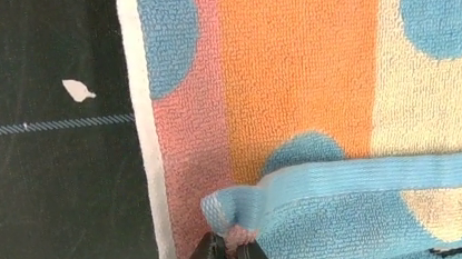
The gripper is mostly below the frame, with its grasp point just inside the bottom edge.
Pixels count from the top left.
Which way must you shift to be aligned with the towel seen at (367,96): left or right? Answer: It's right for the towel.
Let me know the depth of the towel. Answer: Close to 18.0 centimeters.
